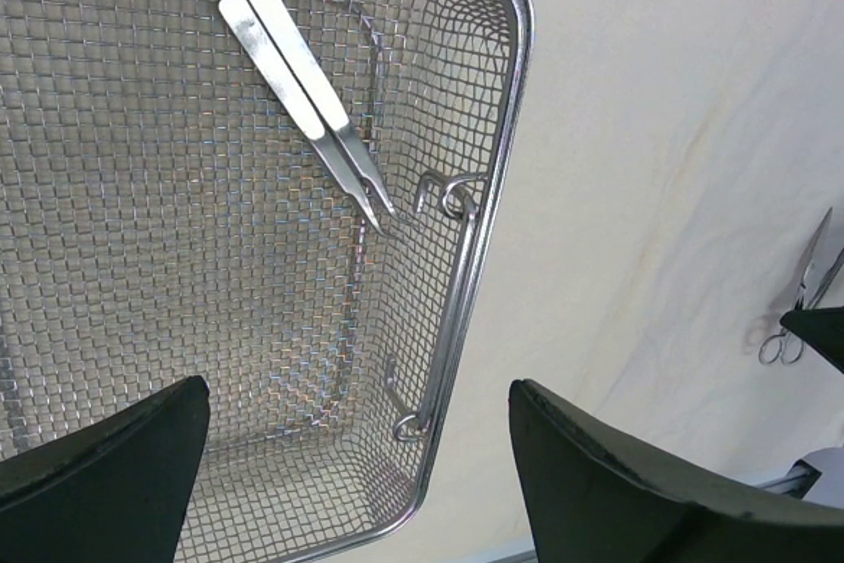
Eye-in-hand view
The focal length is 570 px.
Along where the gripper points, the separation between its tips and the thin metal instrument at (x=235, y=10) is 12 cm.
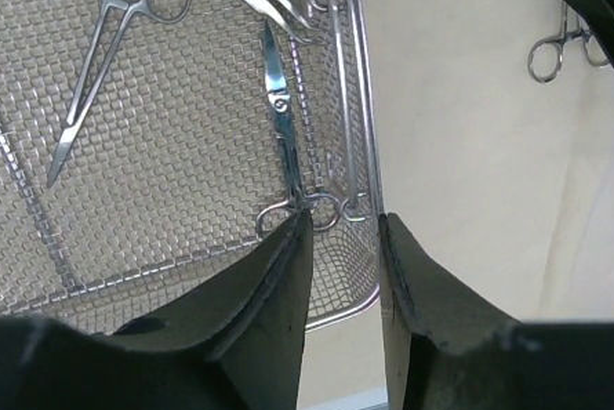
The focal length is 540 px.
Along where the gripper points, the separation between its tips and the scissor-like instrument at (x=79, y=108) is 10 cm.
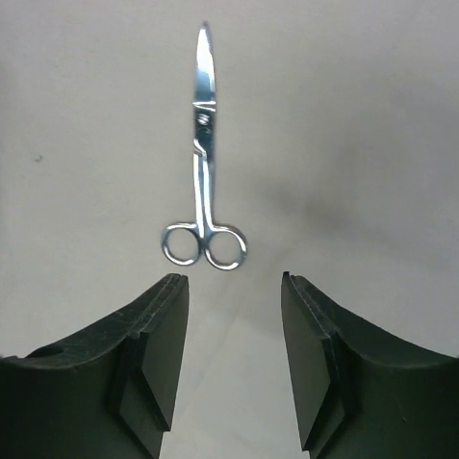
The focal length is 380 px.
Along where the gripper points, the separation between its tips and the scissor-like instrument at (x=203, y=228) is 6 cm.
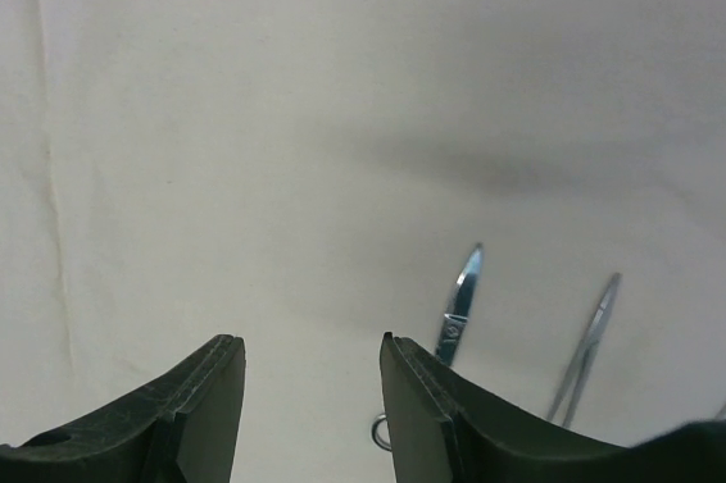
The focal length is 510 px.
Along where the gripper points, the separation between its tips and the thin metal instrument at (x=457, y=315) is 7 cm.
